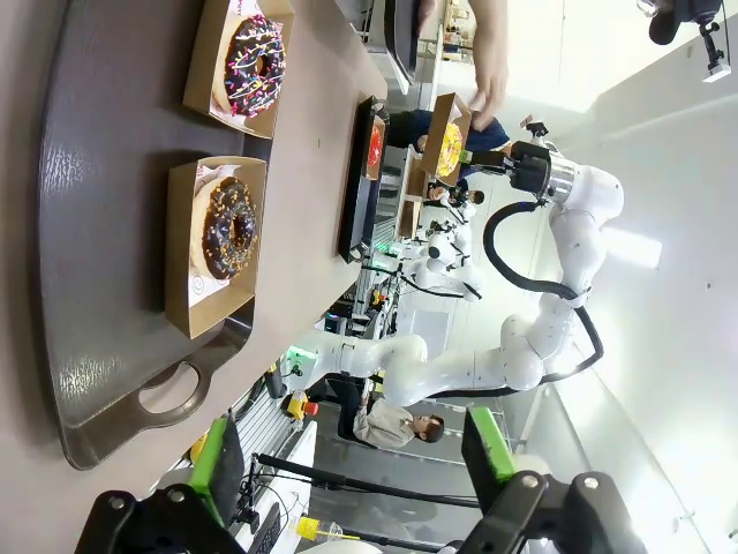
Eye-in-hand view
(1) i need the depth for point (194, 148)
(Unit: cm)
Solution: around 33.1 centimetres
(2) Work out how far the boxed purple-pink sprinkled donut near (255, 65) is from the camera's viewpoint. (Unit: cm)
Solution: around 32.1 centimetres
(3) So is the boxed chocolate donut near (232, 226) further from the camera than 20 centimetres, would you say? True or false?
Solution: true
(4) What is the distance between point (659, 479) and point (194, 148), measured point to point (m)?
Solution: around 2.860 metres
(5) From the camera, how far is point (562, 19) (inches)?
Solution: around 136.3 inches
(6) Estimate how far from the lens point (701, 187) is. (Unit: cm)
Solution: around 196.5 centimetres
